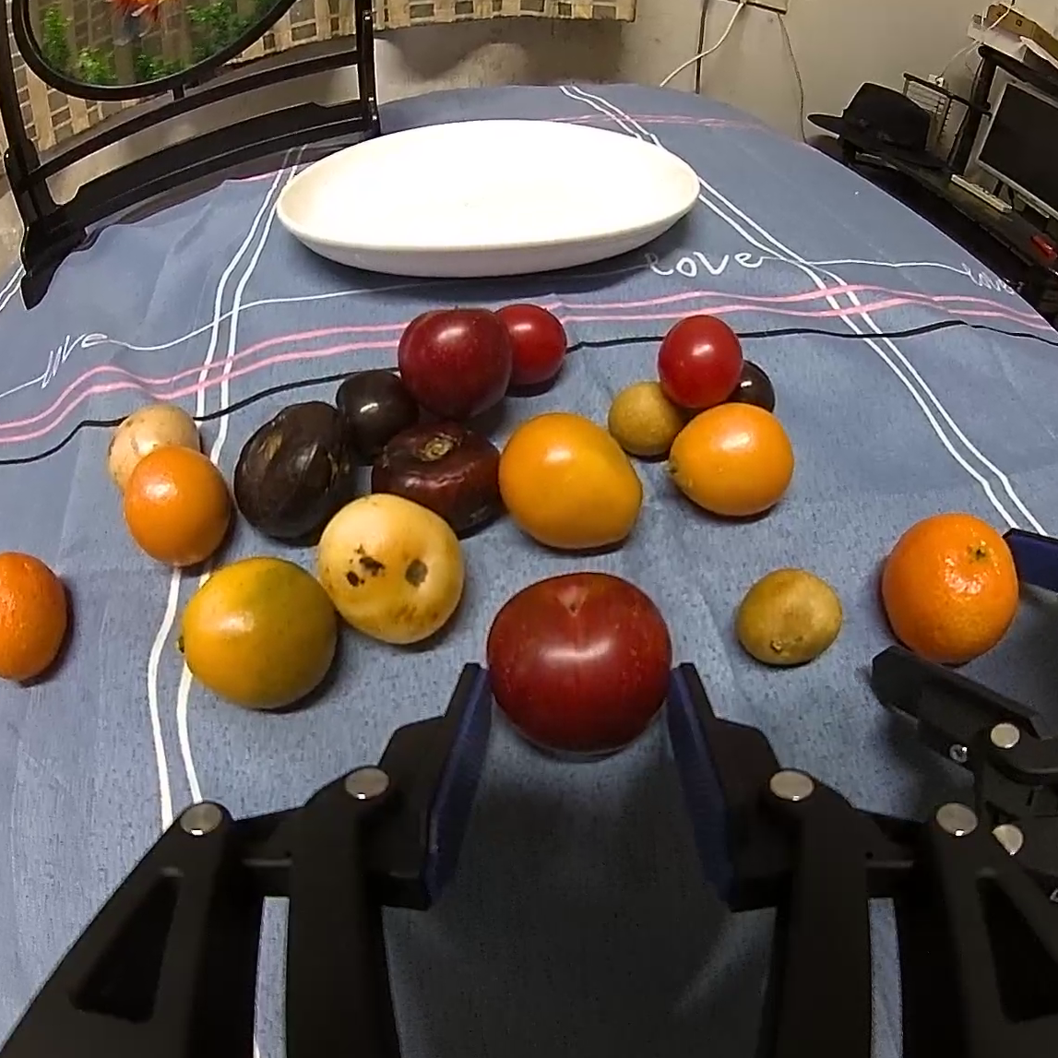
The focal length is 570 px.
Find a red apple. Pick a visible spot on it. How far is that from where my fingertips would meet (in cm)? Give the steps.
Where the fingertips would meet: pixel (574, 680), depth ≈ 13.1 cm
Red apple: pixel (579, 660), depth ≈ 11.1 cm
Forward = object depth − fingertip depth = 11.1 − 13.1 = -2.0 cm
Right of the fingertips ≈ 0.1 cm
Down from the fingertips ≈ -0.9 cm
Straight-line distance = √(forward² + right² + down²) = √((-2.0)² + 0.1² + (-0.9)²) = 2.2 cm
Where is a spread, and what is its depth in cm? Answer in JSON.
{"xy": [866, 478], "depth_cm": 19.2}
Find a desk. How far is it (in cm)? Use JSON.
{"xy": [900, 428], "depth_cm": 21.0}
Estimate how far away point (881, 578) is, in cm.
16.7
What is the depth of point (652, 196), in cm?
31.0
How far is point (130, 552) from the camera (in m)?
0.157
